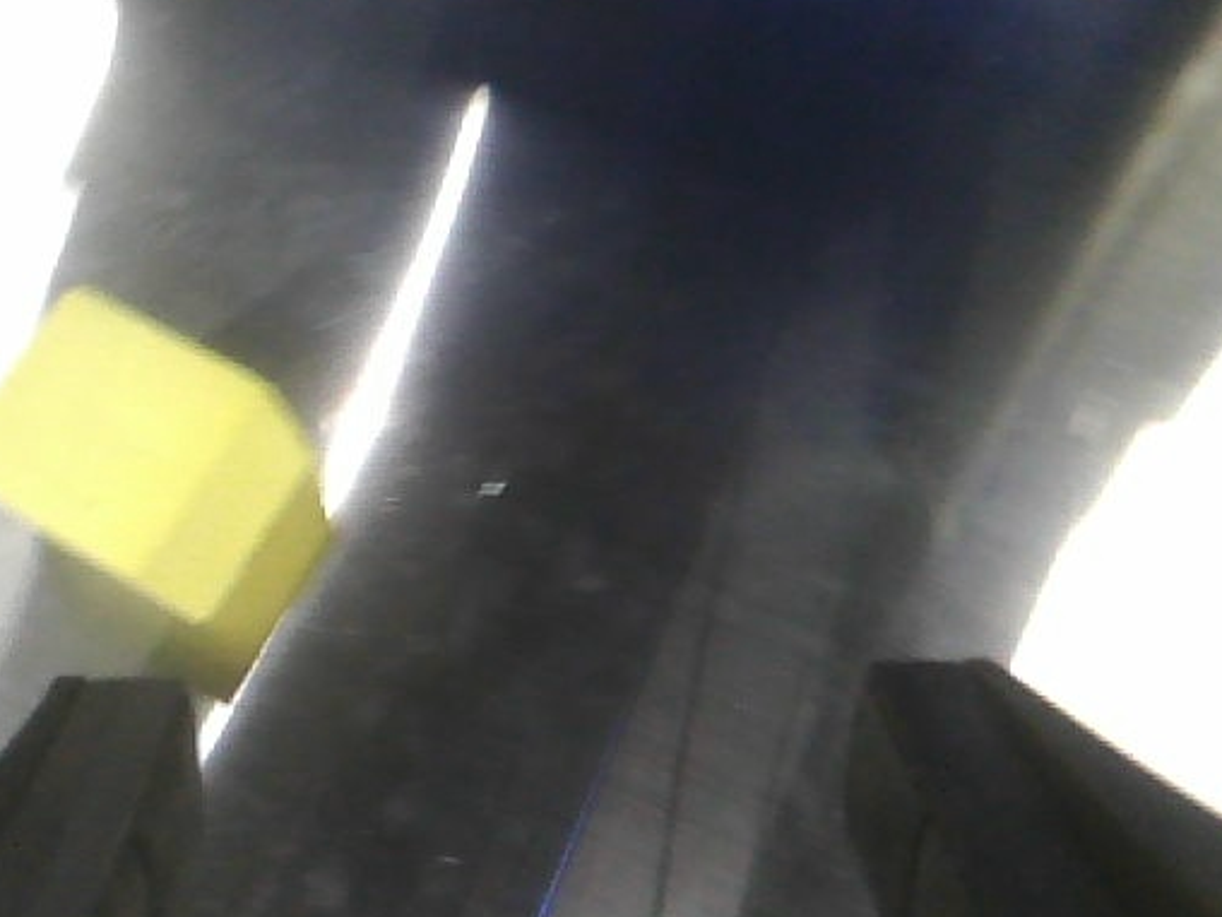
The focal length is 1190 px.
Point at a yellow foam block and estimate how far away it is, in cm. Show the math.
Pixel: (145, 451)
Opposite edges: (12, 372), (299, 583)
Size in the image = sqrt((299 - 12)^2 + (583 - 372)^2) = 356 px
Physical size: about 9.4 cm
Distance from the camera = focal length * physical size / size in the image = 1190 * 9.4 / 356 = 31.4 cm
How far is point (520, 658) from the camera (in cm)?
33.6
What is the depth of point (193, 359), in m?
0.30
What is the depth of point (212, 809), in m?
0.32
